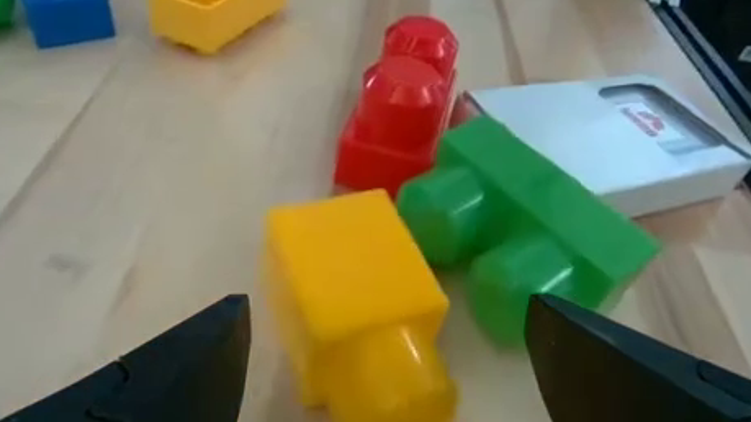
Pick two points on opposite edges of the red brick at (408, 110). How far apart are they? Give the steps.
Actual size: about 2.8 cm
Edge pixels: (361, 93), (445, 124)
Size in pixels = sqrt((445 - 361)^2 + (124 - 93)^2) = 90 px
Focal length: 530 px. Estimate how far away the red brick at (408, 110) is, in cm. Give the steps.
Depth = focal length * actual size / size in pixels = 530 * 2.8 / 90 = 16.5 cm
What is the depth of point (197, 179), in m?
0.176
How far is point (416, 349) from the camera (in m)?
0.109
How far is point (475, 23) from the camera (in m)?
0.282
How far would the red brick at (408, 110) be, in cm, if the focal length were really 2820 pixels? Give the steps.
Depth = focal length * actual size / size in pixels = 2820 * 2.8 / 90 = 87.7 cm
